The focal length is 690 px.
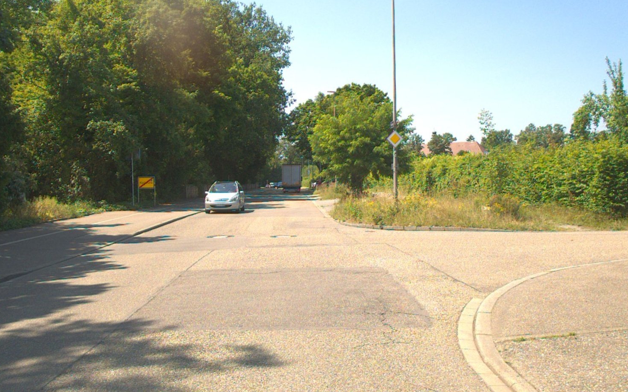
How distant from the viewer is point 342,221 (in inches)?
996

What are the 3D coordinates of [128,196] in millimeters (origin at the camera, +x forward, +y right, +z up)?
(45038, -12219, -47)

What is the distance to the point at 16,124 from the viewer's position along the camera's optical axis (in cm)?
2149

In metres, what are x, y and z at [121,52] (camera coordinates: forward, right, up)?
(40.88, -11.53, 8.20)

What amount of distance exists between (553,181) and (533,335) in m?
17.3

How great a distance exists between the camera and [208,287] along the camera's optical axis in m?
9.61

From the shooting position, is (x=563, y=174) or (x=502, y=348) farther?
(x=563, y=174)

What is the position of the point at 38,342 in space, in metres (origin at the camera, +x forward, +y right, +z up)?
(6.81, -2.74, -1.38)

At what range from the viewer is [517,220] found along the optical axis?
20270mm

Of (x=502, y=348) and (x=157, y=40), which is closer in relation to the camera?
(x=502, y=348)

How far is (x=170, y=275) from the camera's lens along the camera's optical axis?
36.7ft

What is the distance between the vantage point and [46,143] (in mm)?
36459

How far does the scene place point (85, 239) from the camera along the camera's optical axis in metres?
19.9

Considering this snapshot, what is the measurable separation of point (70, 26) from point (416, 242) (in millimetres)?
34250

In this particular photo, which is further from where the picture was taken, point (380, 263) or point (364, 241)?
point (364, 241)

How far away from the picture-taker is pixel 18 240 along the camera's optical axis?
1928 cm

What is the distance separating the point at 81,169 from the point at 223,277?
29.4 meters

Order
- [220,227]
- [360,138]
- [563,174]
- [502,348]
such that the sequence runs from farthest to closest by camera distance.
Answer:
1. [360,138]
2. [220,227]
3. [563,174]
4. [502,348]

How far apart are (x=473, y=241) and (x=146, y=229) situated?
39.1 feet

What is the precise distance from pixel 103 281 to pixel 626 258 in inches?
339

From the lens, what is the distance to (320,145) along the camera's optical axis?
41966mm

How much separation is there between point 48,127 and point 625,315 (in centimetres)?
3654

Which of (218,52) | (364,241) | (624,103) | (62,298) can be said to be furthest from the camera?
(218,52)
